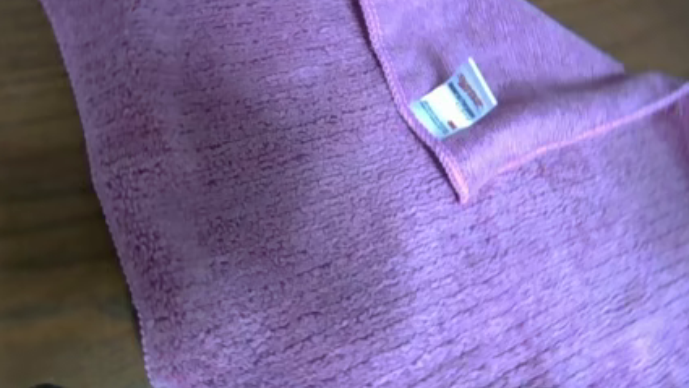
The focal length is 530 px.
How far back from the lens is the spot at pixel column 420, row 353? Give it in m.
0.20
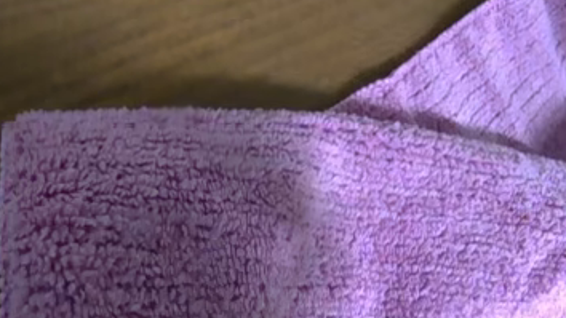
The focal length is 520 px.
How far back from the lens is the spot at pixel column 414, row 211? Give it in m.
0.16
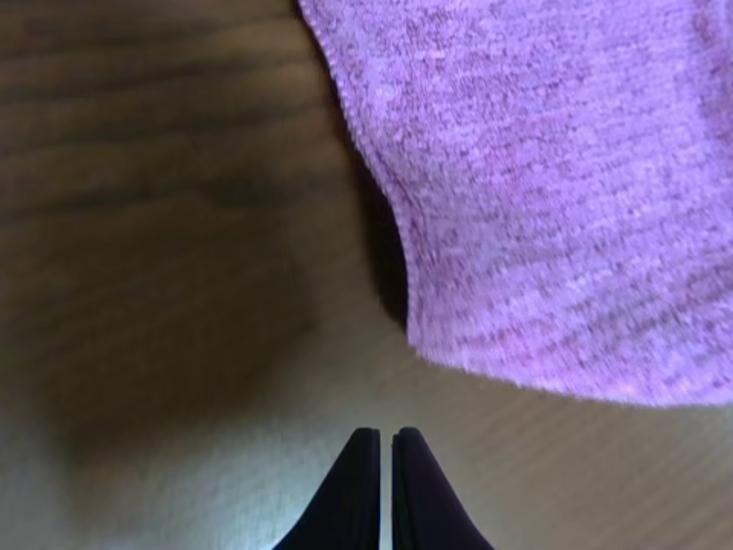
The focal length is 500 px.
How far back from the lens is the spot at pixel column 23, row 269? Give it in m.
0.11
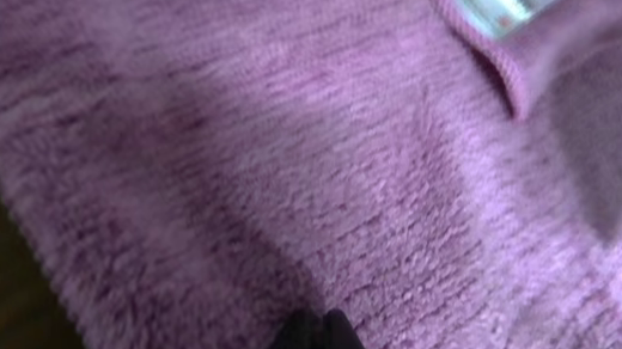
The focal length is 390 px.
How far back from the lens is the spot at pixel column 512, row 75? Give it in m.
0.12
